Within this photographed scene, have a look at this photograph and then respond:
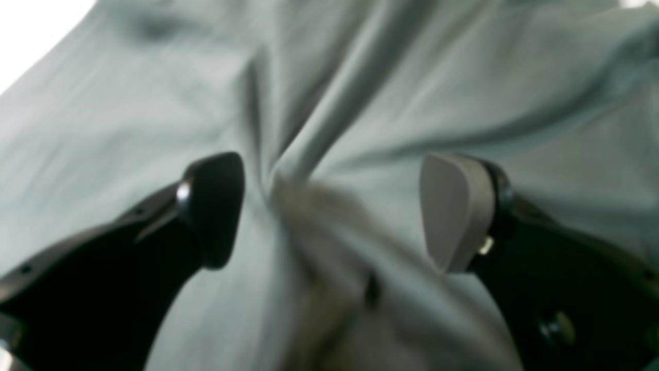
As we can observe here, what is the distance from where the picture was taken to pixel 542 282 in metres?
0.063

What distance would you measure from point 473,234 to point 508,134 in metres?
0.122

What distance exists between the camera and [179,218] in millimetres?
73

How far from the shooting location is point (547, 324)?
62mm

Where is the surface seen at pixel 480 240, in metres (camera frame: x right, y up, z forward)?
(0.038, -0.014, 0.074)

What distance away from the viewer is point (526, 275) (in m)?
0.067

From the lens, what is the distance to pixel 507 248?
0.234 feet

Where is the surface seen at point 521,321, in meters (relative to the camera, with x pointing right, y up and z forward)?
(0.046, -0.033, 0.069)

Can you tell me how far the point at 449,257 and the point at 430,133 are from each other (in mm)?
102

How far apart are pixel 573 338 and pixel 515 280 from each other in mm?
16

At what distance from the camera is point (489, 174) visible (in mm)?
71

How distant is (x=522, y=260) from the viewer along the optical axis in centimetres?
6.7

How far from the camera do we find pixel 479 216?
0.226 ft

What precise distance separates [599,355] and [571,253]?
0.75 inches

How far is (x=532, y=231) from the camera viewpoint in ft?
0.209

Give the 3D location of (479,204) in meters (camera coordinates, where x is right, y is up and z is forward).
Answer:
(0.035, -0.004, 0.068)
